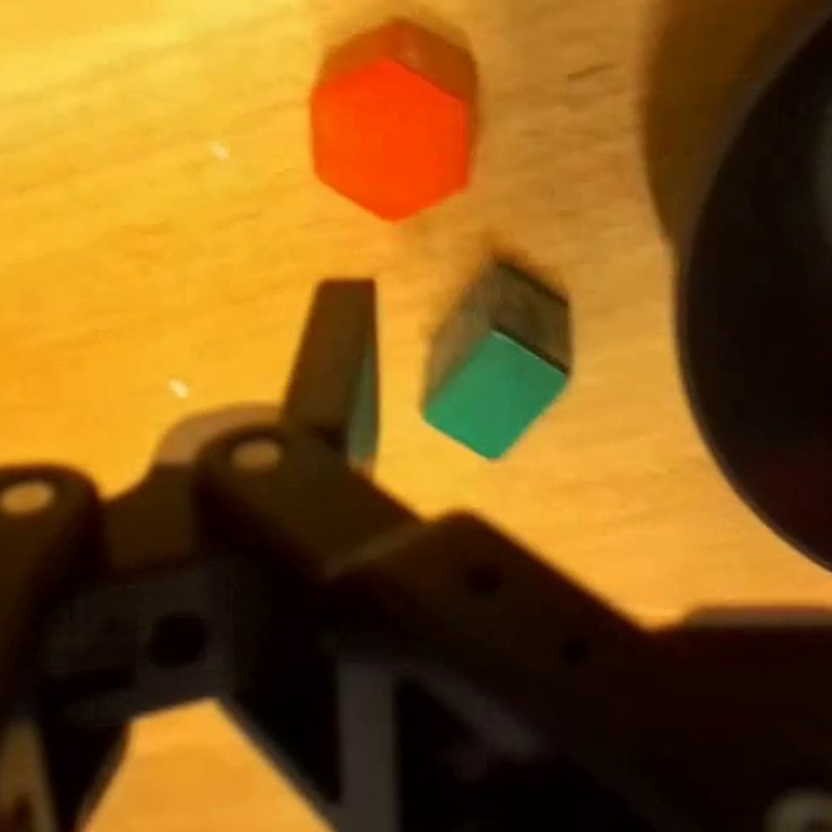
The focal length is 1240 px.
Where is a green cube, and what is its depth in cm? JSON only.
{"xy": [499, 357], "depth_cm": 28.4}
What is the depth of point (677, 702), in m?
0.077
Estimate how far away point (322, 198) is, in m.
0.307
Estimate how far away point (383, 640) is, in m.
0.090
